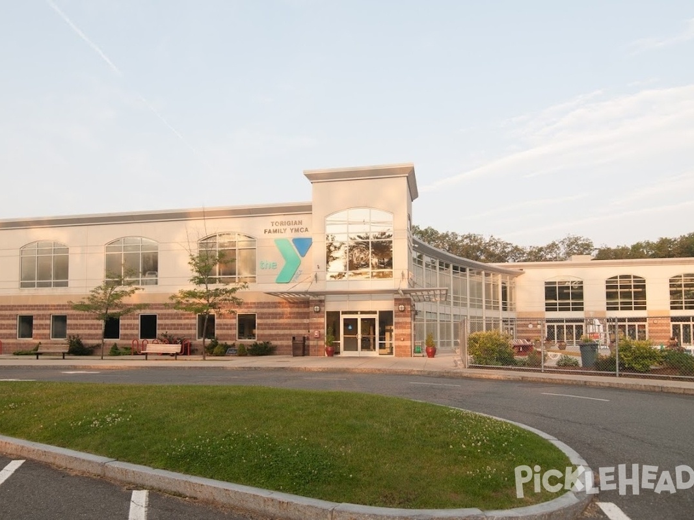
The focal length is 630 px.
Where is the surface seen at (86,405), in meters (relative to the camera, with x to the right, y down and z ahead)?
(-4.27, 2.39, 10.33)

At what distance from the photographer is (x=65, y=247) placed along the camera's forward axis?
1479 inches

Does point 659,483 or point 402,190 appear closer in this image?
point 659,483

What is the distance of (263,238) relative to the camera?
3470 centimetres

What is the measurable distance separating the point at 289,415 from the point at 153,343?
2734 centimetres

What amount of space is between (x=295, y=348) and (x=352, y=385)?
50.9 ft

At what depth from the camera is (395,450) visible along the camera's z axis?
739cm

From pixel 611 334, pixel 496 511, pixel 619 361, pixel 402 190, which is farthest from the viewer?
pixel 402 190

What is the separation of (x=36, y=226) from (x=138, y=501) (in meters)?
35.8

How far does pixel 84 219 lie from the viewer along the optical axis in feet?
122

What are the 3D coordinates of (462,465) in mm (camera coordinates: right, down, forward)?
(1276, 2274, 6914)

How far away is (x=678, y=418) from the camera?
11395 millimetres

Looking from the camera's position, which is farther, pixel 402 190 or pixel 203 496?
pixel 402 190

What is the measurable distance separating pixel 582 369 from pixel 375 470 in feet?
54.6

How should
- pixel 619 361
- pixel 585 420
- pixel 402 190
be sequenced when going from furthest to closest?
pixel 402 190, pixel 619 361, pixel 585 420

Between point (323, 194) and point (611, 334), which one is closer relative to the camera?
point (611, 334)

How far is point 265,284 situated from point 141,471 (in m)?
27.4

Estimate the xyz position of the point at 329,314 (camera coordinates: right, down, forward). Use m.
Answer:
(-0.91, 2.87, 32.71)

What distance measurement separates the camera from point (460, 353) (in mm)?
28062

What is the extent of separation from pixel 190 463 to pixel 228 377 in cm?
1358

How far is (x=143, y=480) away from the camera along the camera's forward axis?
23.2 ft

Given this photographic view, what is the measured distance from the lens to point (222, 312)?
34.2 m

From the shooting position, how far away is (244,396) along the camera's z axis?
10.8 meters
